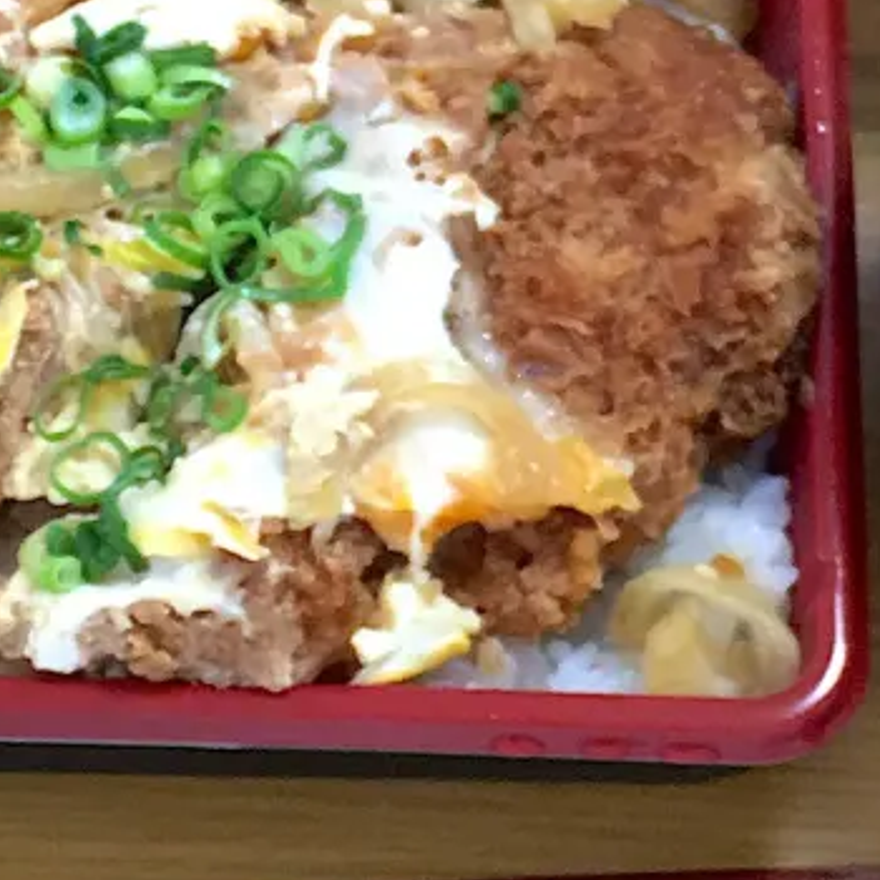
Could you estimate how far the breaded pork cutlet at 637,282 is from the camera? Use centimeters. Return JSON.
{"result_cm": 42.0}
